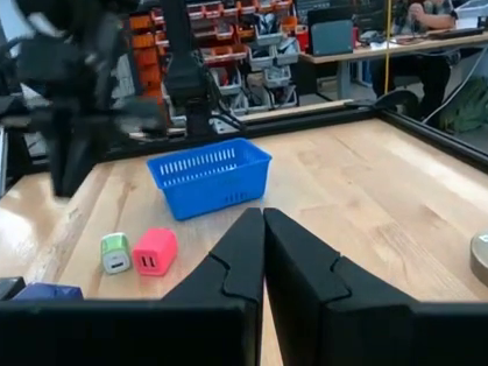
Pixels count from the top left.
Prompt: distance from camera to the blue basket located at (211, 177)? Tell me briefly.
Response: Depth: 19 inches.

Prompt: From where this photo was taken, how far away is the red charger block located at (156, 248)? Answer in a sentence.
Response: It's 15 inches away.

Prompt: What does the blue basket located at (211, 177) measure across? Tell me briefly.
Response: Approximately 6 inches.

Prompt: What's the minimum gripper opening that fits around the red charger block located at (156, 248)? Answer in a sentence.
Response: I'd say 2 inches.

Prompt: Please estimate how far the red charger block located at (156, 248) lies from the blue basket located at (211, 177). Answer in a sentence.
Response: The distance is about 5 inches.

